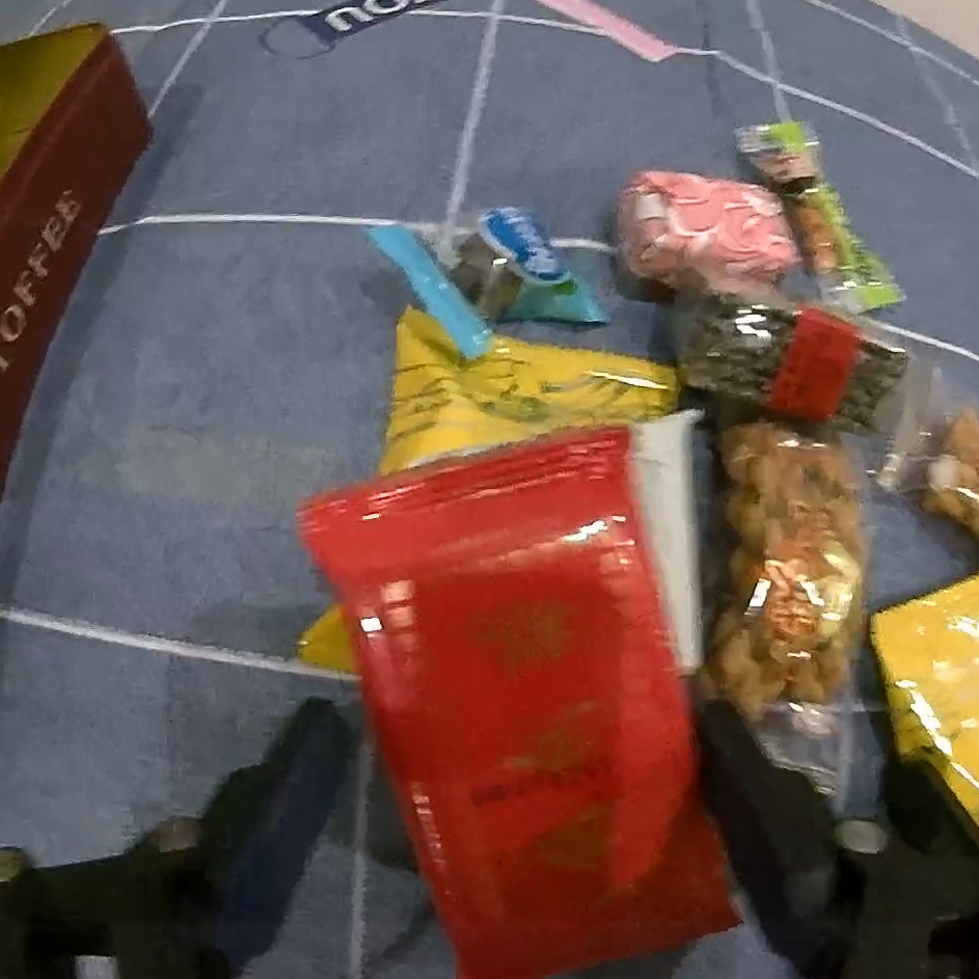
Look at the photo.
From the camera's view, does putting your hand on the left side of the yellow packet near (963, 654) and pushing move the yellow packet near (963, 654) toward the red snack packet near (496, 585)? no
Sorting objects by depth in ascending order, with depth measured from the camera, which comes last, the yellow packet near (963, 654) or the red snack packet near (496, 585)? the yellow packet
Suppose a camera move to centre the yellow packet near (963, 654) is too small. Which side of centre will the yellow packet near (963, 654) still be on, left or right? right
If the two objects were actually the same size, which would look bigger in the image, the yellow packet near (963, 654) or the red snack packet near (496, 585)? the red snack packet
